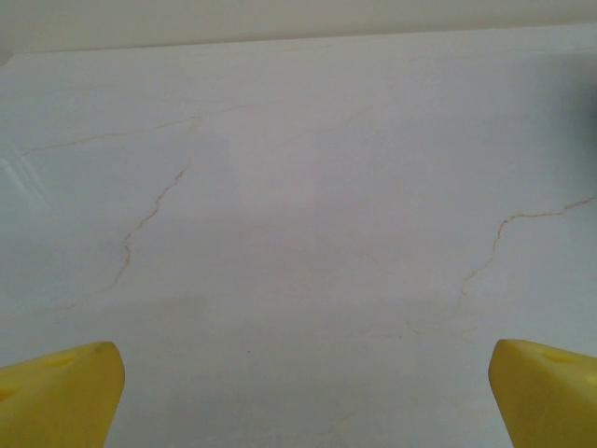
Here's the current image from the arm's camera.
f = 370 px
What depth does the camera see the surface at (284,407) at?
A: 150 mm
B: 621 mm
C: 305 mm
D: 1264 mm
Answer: A
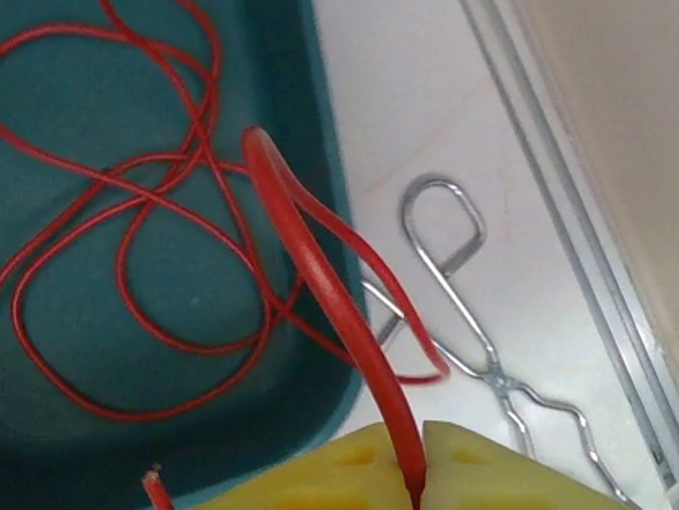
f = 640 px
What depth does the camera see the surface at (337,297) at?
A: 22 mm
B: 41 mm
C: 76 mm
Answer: C
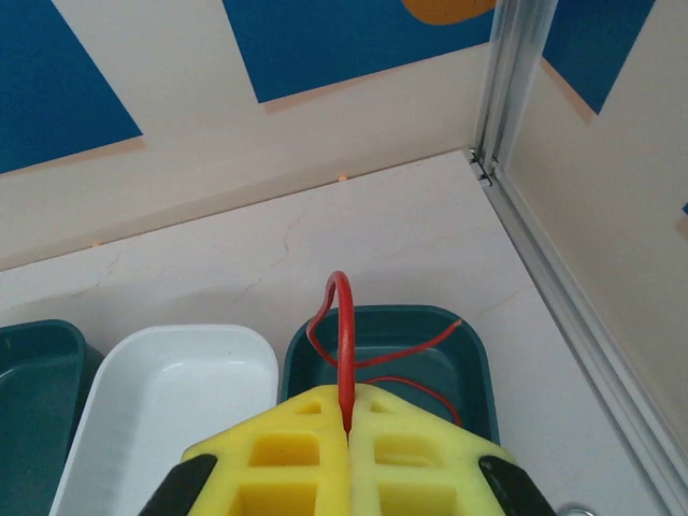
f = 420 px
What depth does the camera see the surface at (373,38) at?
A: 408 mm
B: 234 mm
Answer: A
